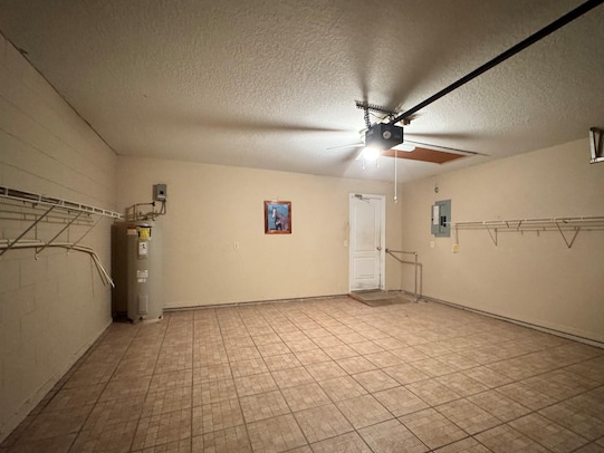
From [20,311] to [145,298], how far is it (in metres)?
2.05

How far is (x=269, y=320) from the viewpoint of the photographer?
4.01m

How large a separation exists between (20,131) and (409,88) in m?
2.87

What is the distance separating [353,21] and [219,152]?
2930 millimetres

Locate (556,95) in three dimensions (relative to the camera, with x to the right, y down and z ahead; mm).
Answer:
(2194, -1119, 2172)

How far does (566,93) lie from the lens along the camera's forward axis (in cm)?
213

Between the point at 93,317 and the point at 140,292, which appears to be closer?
the point at 93,317

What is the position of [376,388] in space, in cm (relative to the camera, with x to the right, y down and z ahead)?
(65, 139, 213)

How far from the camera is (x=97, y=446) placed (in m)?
1.59

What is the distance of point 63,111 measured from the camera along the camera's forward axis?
2.55 metres

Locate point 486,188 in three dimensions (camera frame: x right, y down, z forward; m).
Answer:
(3.07, -0.63, 4.19)

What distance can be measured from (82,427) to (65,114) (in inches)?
102

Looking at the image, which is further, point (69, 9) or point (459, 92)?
point (459, 92)

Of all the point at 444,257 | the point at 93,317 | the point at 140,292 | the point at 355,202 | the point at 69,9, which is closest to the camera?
the point at 69,9

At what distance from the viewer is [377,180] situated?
5.86 m

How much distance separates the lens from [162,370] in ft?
8.22

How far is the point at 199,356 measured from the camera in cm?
281

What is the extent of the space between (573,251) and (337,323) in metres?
3.20

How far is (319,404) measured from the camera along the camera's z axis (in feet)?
6.37

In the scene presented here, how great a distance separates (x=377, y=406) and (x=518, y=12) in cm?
266

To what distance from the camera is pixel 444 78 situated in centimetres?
202

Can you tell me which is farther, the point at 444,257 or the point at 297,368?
the point at 444,257

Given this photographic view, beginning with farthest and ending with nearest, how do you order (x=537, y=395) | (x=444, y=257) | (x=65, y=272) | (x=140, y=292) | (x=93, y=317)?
(x=444, y=257) > (x=140, y=292) > (x=93, y=317) > (x=65, y=272) > (x=537, y=395)
